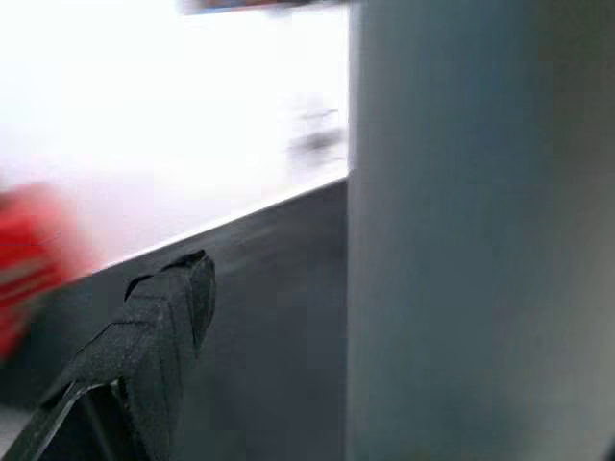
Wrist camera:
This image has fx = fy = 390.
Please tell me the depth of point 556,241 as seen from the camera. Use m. 0.045 m.
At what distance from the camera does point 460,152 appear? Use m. 0.045 m.
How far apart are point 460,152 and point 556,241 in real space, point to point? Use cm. 1.6 cm.
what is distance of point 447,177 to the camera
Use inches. 1.8 in.
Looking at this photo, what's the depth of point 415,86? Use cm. 4.5 cm.
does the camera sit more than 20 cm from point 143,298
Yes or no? No.
